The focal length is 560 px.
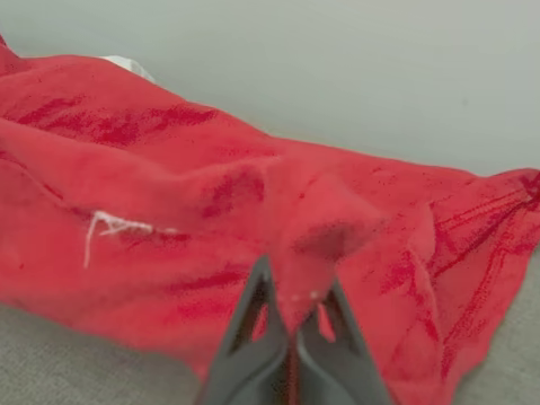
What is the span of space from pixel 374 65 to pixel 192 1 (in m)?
0.19

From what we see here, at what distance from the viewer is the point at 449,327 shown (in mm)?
234

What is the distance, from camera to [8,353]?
0.745 feet

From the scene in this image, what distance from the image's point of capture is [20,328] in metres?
0.24

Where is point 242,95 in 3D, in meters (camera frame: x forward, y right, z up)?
(0.563, -0.027, 0.108)

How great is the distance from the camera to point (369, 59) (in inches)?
18.44

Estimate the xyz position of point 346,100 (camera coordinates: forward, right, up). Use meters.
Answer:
(0.503, 0.069, 0.092)

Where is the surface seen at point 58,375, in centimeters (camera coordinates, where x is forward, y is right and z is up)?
(21.9, -8.5, -6.9)

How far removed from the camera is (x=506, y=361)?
0.22m

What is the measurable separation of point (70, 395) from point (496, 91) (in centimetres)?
37.0

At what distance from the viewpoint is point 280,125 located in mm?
560

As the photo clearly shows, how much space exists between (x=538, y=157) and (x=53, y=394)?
393mm

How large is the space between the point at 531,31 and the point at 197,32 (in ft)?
0.99

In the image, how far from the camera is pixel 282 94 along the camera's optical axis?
0.54 metres

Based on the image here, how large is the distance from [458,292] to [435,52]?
24.7 cm

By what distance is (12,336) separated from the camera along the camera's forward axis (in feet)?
0.77

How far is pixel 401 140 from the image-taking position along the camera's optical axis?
0.50 m
